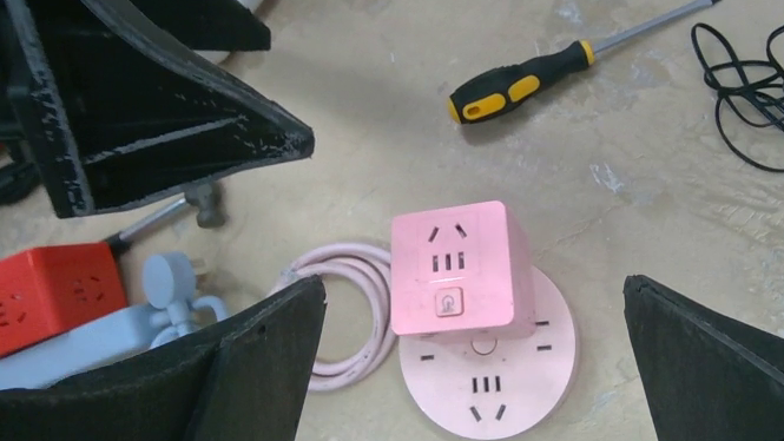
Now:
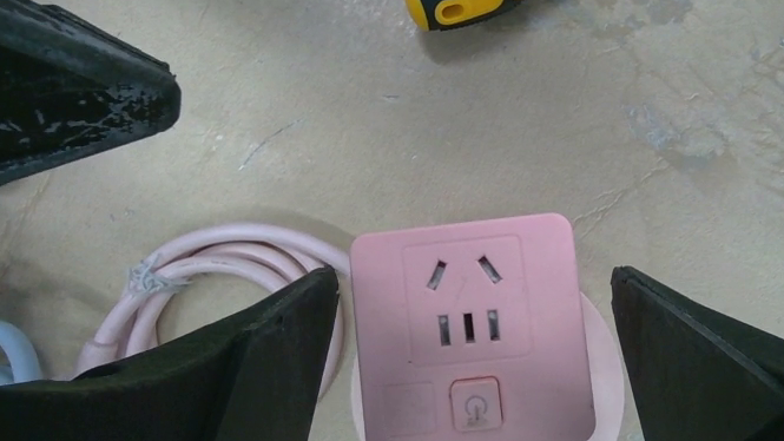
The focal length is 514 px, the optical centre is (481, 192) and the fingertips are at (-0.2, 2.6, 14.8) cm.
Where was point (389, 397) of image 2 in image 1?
[404, 298]
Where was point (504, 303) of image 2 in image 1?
[467, 248]
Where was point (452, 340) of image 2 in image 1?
[439, 268]
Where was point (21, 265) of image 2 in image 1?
[223, 274]
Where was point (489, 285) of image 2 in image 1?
[460, 239]
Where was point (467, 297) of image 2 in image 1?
[448, 245]
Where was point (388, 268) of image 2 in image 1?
[409, 231]
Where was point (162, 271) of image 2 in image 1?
[298, 271]
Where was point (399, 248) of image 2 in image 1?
[415, 221]
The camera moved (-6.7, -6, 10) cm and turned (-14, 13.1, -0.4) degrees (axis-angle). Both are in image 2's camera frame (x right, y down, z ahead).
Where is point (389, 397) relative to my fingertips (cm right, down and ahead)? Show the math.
In image 1: (404, 298)
Lens distortion: small
Without the rotation = (404, 298) rotated by (14, -13.1, 0.4) degrees = (279, 172)
Shift in y = 172 - 397 = -225 px
Pixels from centre = 172 - 192 = -20 px
Depth = (focal length * move down - pixels from centre * move ahead) / shift = (514 * (-6) - (-20) * 10) / (-225) = (-3084 - (-200)) / (-225) = -2884 / (-225) = 12.8 cm
Right of the camera = (x - centre x) * depth / focal length = (389 - 481) * 12.8 / 514 = -2.3 cm
Down from the camera = (y - centre y) * depth / focal length = (397 - 192) * 12.8 / 514 = 5.1 cm
From the fingertips = (right, down, depth) - fingertips = (-2.3, 5.1, 12.8) - (-0.2, 2.6, 14.8) = (-2.1, 2.5, -2.0) cm
Between the fingers? maybe
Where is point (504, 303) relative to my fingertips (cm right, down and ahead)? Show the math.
In image 1: (467, 248)
Lens distortion: small
Without the rotation = (467, 248) rotated by (14, -13.1, 0.4) degrees = (346, 120)
Shift in y = 120 - 303 = -183 px
Pixels from centre = 120 - 192 = -72 px
Depth = (focal length * move down - pixels from centre * move ahead) / shift = (514 * (-6) - (-72) * 10) / (-183) = (-3084 - (-720)) / (-183) = -2364 / (-183) = 12.9 cm
Right of the camera = (x - centre x) * depth / focal length = (504 - 481) * 12.9 / 514 = 0.6 cm
Down from the camera = (y - centre y) * depth / focal length = (303 - 192) * 12.9 / 514 = 2.8 cm
From the fingertips = (right, down, depth) - fingertips = (0.6, 2.8, 12.9) - (-0.2, 2.6, 14.8) = (0.8, 0.2, -1.9) cm
Between the fingers? maybe
